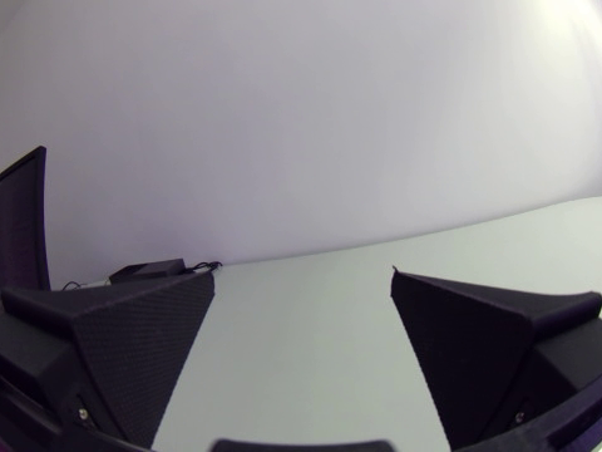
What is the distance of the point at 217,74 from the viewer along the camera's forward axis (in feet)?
2.325

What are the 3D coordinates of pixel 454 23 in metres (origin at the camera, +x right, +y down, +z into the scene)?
(0.455, -0.580, 0.585)

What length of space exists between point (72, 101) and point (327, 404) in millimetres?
1267

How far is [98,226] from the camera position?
2.917 feet

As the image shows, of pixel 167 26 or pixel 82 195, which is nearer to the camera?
pixel 167 26

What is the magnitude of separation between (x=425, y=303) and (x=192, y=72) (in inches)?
34.20

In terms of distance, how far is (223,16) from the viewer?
65.9 cm

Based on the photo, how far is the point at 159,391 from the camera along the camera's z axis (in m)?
0.065

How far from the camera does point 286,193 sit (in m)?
0.779

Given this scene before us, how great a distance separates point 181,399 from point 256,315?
0.232 metres

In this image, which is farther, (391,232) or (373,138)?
(391,232)

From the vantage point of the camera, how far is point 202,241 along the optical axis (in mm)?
848

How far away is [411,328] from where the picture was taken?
0.093 meters

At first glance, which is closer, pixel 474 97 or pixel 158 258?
pixel 474 97

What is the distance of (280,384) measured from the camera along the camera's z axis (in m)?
0.318

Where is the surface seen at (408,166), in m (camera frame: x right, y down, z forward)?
(0.290, -0.157, 0.718)

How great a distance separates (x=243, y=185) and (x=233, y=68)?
339 millimetres

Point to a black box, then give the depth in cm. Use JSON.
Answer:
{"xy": [151, 269], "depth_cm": 74.3}
